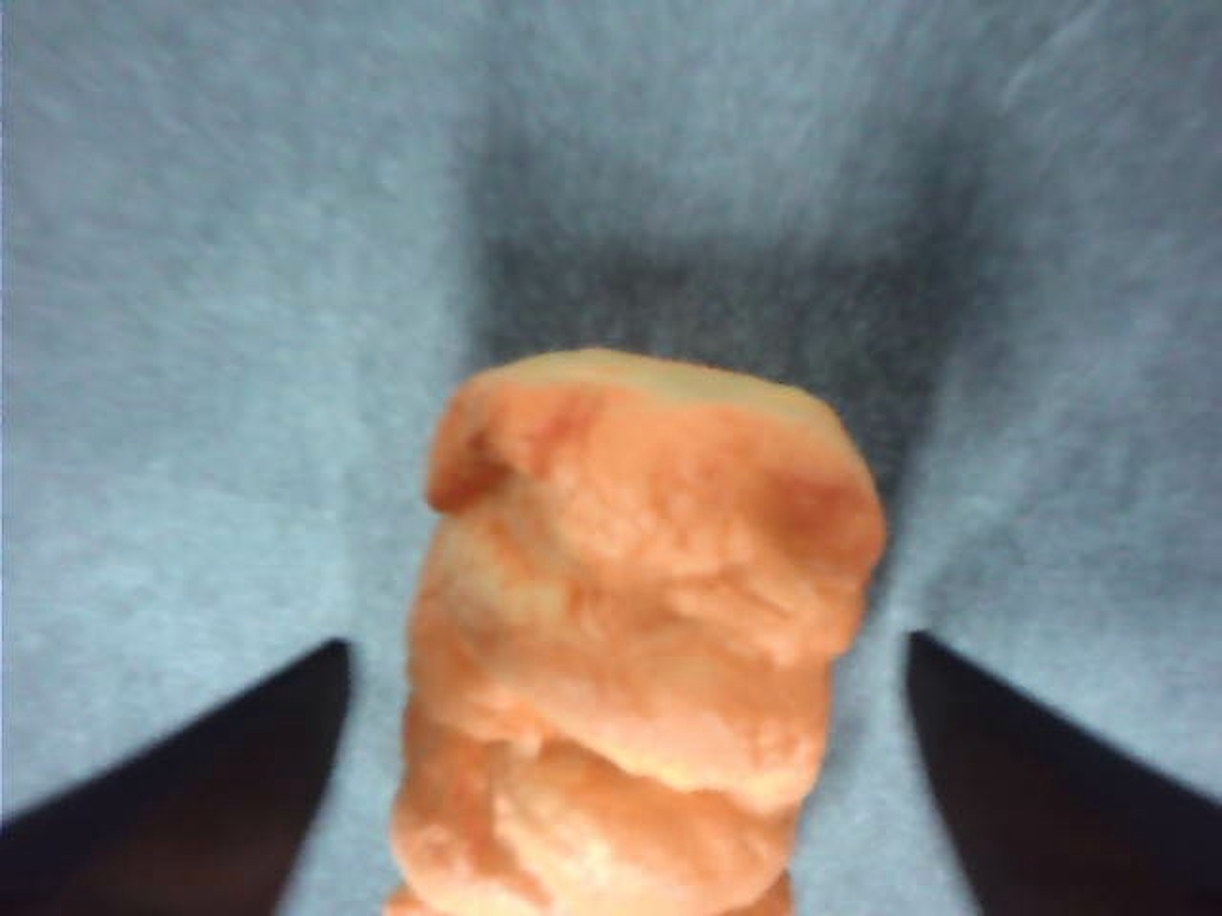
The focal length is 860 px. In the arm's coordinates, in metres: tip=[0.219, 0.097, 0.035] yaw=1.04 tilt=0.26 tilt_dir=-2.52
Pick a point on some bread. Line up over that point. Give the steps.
Bread: at (640, 668)
Where the gripper would land: (632, 661)
Error right in the image ≈ 0.007 m
Error up in the image ≈ 0.017 m
Image right, in the arm's axes = (cos(yaw), sin(yaw)) = (cos(1.04), sin(1.04)) = (0.506, 0.862)
Image up, in the arm's axes = (-sin(yaw), cos(yaw)) = (-0.862, 0.506)
Move = error right × image right + error up × image up = 0.007 × (0.506, 0.862) + 0.017 × (-0.862, 0.506) = (-0.011, 0.015) m
Goal = tip + move = (0.219, 0.097) + (-0.011, 0.015) = (0.208, 0.112) m
Distance to move = √((-0.011)² + 0.015²) = 0.019 m
Lined up before moving (within 0.02 m)? 0.019 < 0.02, so yes
